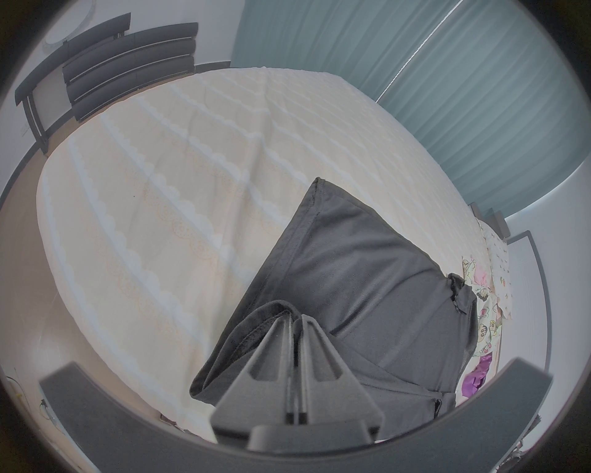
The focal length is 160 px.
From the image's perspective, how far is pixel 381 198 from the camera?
292 millimetres

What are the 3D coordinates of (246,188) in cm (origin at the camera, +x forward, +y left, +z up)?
(18.4, 5.8, 5.8)

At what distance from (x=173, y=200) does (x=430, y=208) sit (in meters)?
0.605

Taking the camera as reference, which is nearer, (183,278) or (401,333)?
(183,278)

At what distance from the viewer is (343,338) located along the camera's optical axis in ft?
0.509

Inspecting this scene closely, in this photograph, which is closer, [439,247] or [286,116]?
[286,116]

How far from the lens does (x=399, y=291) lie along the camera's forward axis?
0.702 feet

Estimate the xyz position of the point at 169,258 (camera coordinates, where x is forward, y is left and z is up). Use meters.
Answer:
(0.129, 0.120, -0.020)

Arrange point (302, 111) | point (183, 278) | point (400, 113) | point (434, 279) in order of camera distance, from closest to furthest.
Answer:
1. point (183, 278)
2. point (434, 279)
3. point (302, 111)
4. point (400, 113)

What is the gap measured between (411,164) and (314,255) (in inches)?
22.98

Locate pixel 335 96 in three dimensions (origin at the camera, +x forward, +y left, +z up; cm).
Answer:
(49.4, -16.2, 55.5)

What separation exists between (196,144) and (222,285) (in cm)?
19.5

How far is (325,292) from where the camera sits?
170 millimetres

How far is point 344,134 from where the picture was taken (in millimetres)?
348

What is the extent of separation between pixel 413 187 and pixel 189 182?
1.735 ft

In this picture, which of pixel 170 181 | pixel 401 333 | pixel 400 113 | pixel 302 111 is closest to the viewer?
pixel 170 181

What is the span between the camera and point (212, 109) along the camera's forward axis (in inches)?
8.97

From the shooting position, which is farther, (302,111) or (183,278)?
(302,111)

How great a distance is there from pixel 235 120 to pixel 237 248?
0.760ft

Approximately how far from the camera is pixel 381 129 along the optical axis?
0.503 meters

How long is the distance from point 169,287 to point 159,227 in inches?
2.42

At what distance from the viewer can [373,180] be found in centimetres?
30.5

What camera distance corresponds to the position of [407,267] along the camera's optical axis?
233 mm
